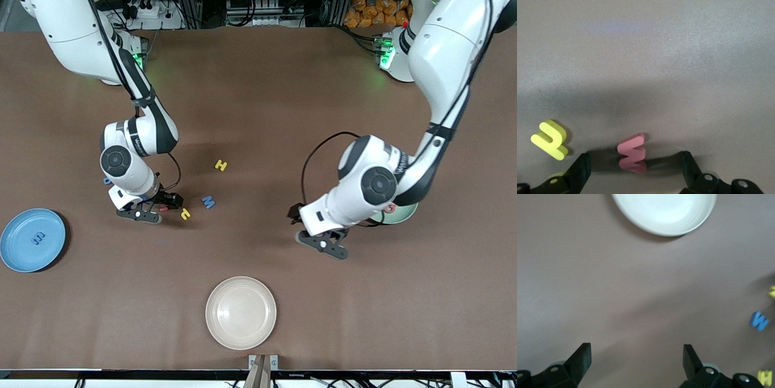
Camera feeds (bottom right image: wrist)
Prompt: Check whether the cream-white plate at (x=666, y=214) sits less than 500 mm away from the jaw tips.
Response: yes

